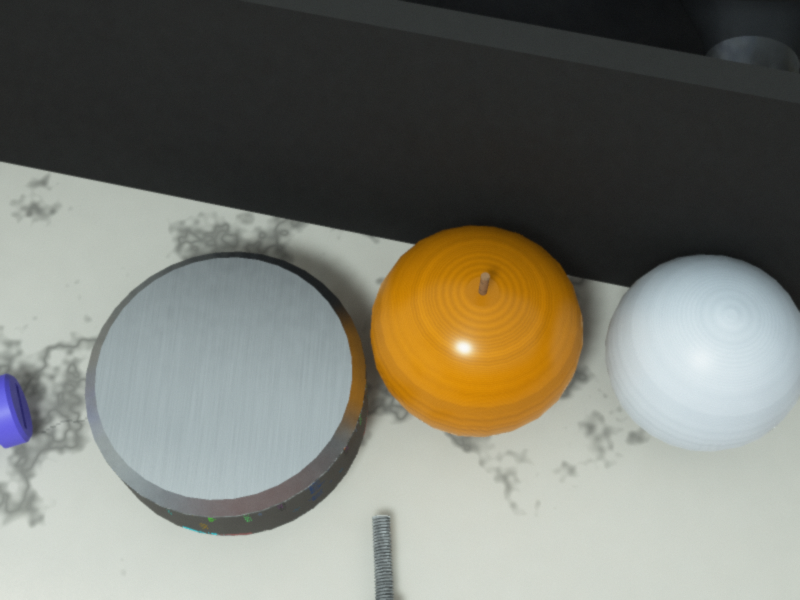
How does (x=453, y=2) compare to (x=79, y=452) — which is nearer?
(x=79, y=452)

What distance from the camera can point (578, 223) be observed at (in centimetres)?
35.6

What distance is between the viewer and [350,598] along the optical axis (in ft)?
1.139

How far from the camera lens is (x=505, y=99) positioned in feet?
0.995

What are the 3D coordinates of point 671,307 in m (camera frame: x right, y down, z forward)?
(0.078, 0.002, 0.325)

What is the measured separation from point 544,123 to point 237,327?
111 millimetres

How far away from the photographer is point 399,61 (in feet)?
0.978

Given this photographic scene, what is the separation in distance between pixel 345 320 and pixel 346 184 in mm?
47

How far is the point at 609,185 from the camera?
33.1 centimetres

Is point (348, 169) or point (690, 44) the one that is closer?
point (348, 169)

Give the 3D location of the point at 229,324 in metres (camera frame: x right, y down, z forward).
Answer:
(-0.052, 0.007, 0.345)

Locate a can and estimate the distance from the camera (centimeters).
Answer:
[229,393], 33.7 centimeters

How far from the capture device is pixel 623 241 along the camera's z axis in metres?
0.360

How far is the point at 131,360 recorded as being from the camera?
0.341 meters

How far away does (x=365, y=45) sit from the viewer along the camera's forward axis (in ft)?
0.968

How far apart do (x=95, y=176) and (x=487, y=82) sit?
168 millimetres

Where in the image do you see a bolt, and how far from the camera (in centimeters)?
(382, 557), 34.5 centimeters

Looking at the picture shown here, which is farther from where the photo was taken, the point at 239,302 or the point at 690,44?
the point at 690,44

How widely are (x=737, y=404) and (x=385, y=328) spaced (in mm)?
103
